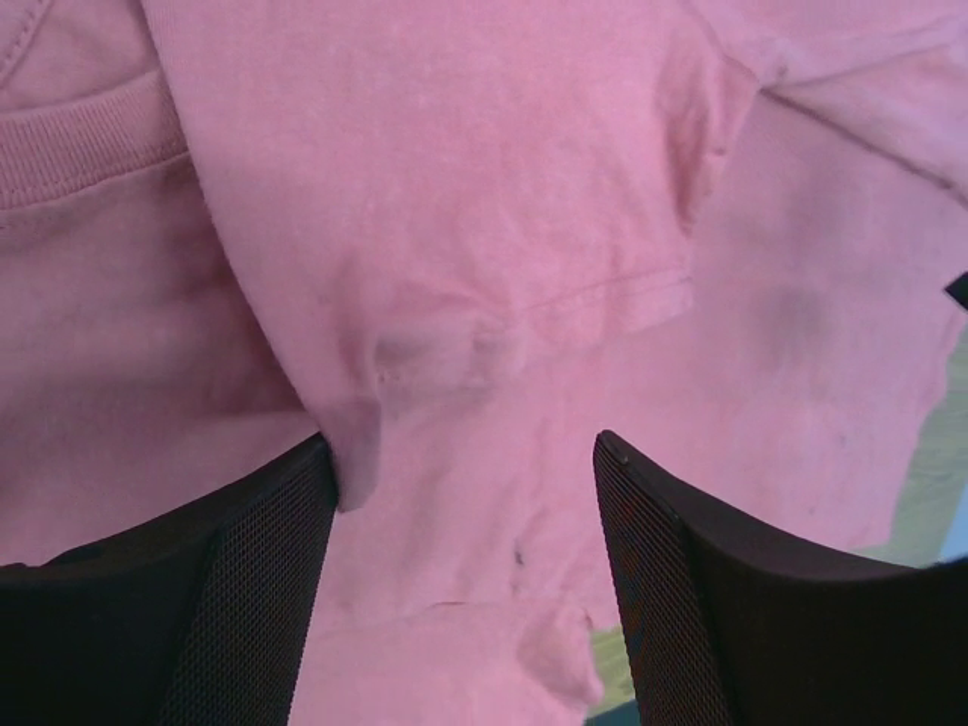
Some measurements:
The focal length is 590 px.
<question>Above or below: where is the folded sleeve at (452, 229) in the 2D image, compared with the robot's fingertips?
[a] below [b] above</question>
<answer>b</answer>
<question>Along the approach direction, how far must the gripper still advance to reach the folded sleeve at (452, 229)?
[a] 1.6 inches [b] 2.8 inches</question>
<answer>b</answer>
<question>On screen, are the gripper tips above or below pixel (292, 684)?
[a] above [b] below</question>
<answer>a</answer>
